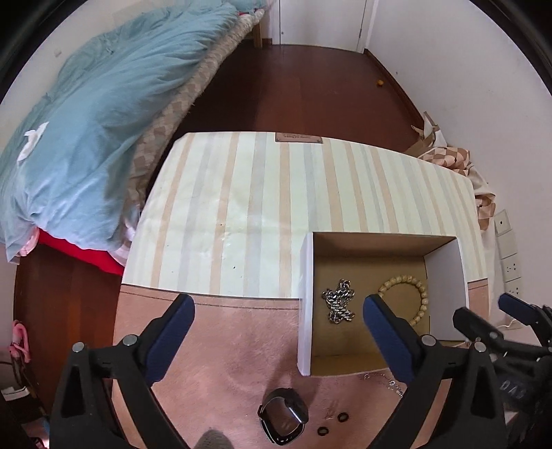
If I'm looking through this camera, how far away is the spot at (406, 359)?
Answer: around 5.9 cm
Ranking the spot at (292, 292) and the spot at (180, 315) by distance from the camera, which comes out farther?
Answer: the spot at (292, 292)
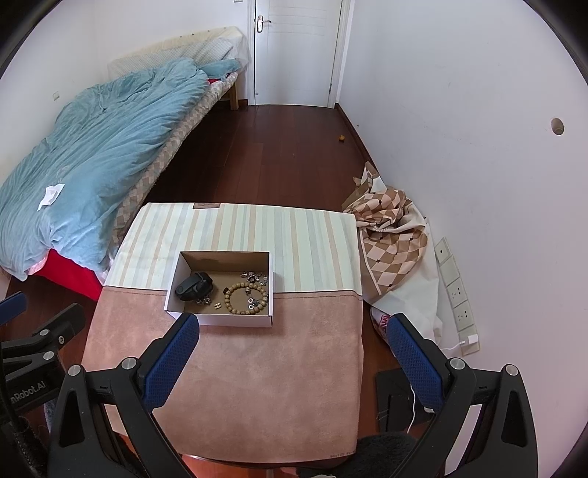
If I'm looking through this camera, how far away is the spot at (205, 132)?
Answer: around 167.7 cm
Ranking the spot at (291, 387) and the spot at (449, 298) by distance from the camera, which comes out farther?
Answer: the spot at (449, 298)
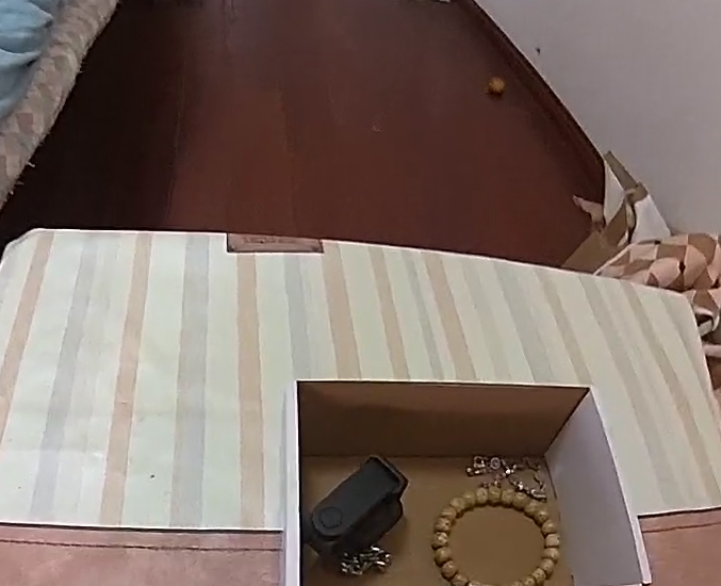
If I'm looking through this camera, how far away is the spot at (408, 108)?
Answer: around 168.2 cm
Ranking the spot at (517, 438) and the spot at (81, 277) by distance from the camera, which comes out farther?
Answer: the spot at (81, 277)
